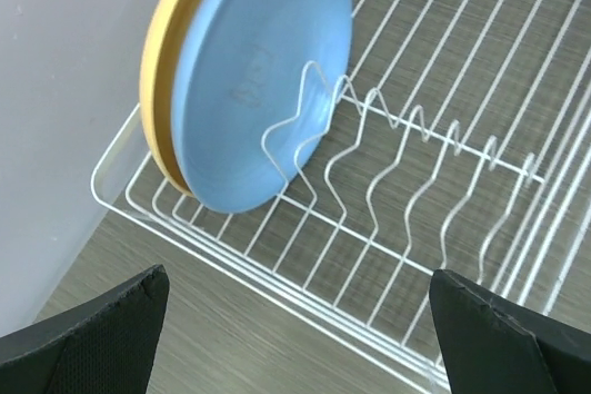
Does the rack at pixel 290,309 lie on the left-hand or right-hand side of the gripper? left
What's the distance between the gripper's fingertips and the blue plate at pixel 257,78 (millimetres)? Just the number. 212
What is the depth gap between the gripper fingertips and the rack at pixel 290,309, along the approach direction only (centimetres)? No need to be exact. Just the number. 10
